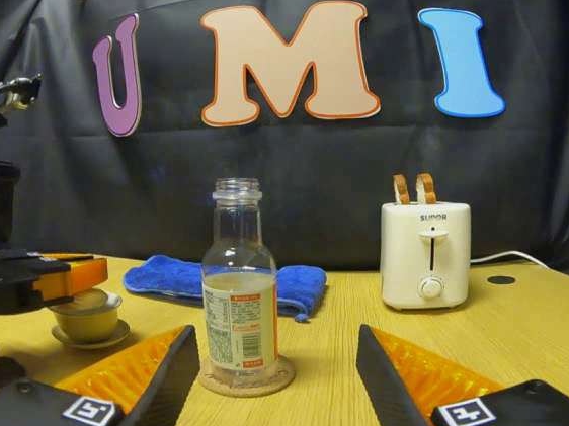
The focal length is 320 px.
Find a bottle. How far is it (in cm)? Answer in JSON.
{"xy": [239, 268], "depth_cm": 25.7}
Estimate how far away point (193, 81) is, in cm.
72.4
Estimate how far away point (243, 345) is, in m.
0.256
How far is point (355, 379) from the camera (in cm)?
27.4
